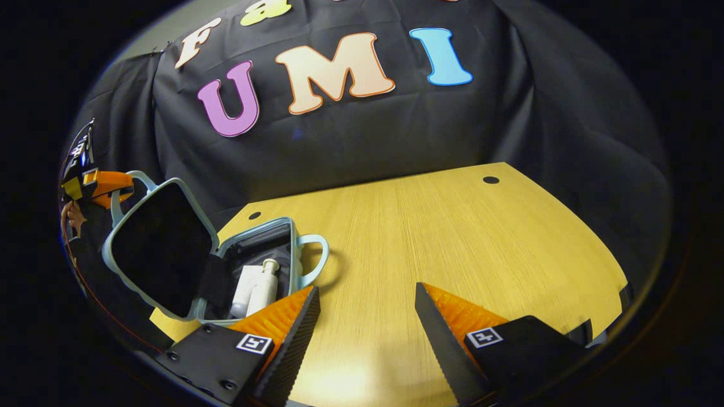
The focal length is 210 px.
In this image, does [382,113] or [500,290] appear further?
[382,113]

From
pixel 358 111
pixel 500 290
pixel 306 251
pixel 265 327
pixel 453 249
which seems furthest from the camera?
pixel 358 111

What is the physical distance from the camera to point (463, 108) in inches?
23.06

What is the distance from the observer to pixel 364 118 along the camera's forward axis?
63.7 centimetres

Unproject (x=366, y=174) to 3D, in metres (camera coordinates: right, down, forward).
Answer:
(0.016, -0.123, 0.757)

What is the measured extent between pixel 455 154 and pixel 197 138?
1090mm

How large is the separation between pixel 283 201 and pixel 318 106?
0.450m

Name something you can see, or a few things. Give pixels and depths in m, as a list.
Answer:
- wooden table (441, 235): 0.432 m
- pale blue suitcase (275, 232): 0.503 m

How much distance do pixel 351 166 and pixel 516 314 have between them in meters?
0.704

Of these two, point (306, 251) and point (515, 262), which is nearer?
point (515, 262)

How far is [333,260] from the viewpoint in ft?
1.451

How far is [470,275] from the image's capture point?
1.024ft

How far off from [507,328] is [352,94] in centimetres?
72.2

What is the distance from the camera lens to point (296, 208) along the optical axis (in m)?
0.724

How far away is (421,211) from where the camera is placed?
537 mm

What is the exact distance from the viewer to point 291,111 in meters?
0.605

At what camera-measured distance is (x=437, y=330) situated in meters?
0.091

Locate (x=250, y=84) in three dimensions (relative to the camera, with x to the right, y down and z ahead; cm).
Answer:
(-39.7, -47.9, 52.2)
